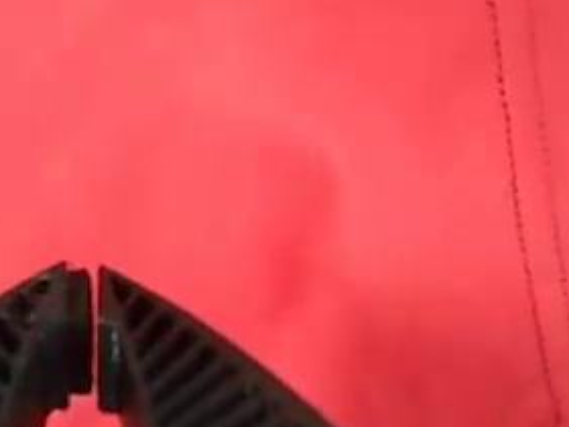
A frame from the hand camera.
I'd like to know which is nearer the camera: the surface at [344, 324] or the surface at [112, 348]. The surface at [112, 348].
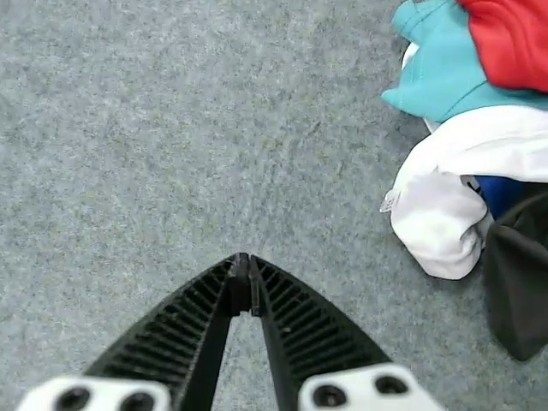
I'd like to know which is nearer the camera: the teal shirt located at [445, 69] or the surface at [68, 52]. The teal shirt located at [445, 69].
